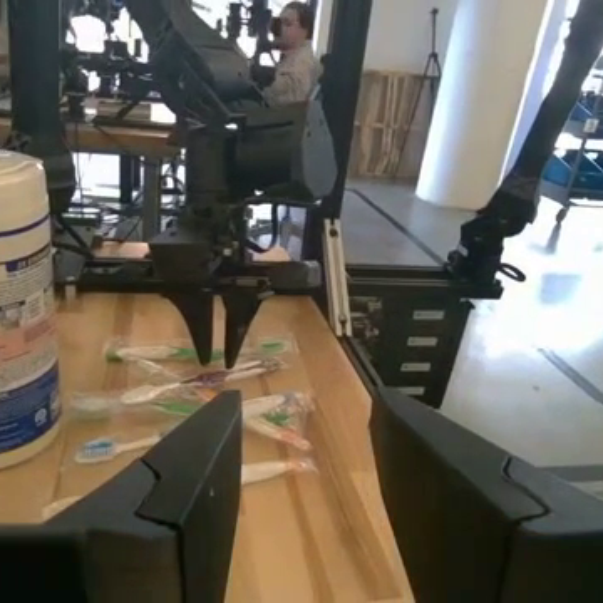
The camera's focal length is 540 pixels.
- If you want to line up with the toothbrush at (101, 449), is it a left or a right move?
a. left
b. right
- a. left
- What's the depth of the toothbrush at (101, 449) in this frame?
a. 41.8 cm
b. 19.6 cm
- a. 41.8 cm
